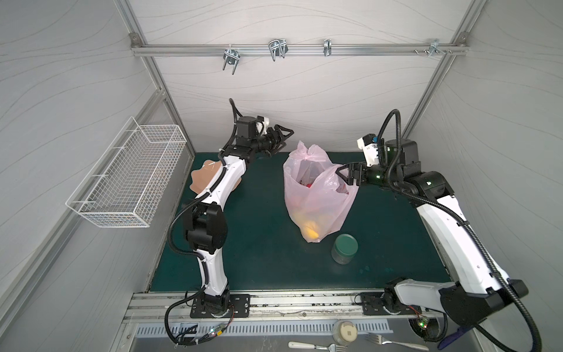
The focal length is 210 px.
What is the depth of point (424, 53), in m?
0.813
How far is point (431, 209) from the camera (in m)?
0.444
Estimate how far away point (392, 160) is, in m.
0.522
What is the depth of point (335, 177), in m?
0.692
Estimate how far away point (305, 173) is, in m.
1.023
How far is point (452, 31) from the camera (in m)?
0.816
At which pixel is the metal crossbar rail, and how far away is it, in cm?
(403, 49), 81.5 cm
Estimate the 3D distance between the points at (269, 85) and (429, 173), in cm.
73.0
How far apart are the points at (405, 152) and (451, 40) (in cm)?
68.9
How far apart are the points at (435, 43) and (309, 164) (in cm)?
66.1
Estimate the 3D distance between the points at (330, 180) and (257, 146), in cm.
27.4
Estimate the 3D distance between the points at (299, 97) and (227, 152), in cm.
52.3
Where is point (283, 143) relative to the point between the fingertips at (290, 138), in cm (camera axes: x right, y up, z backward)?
-2.5, -1.5, -2.5
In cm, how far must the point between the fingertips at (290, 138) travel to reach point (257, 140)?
15.3
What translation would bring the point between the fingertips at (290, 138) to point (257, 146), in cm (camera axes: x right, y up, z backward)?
-11.4, -4.3, 10.4
